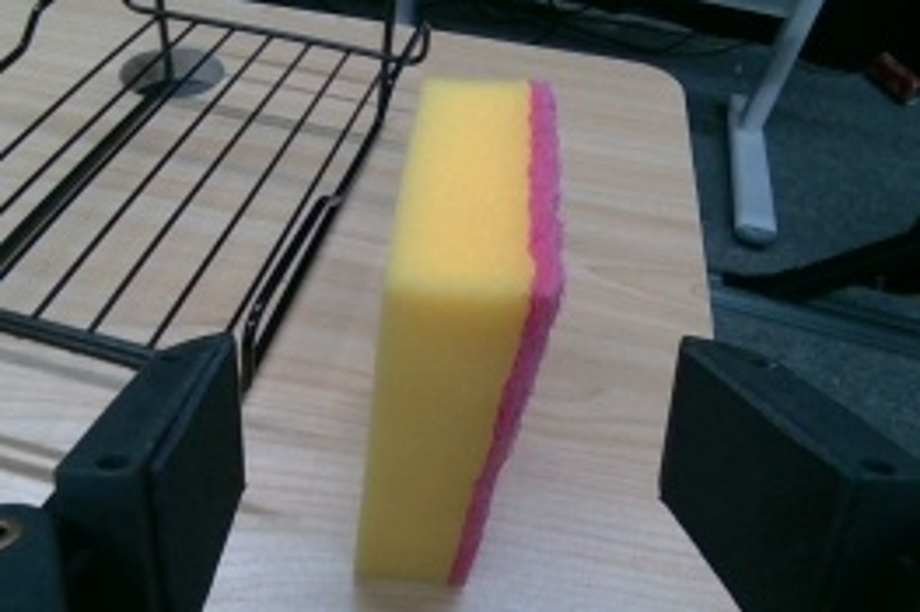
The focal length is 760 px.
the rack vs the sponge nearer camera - The sponge
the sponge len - 12 centimeters
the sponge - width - 3 centimeters
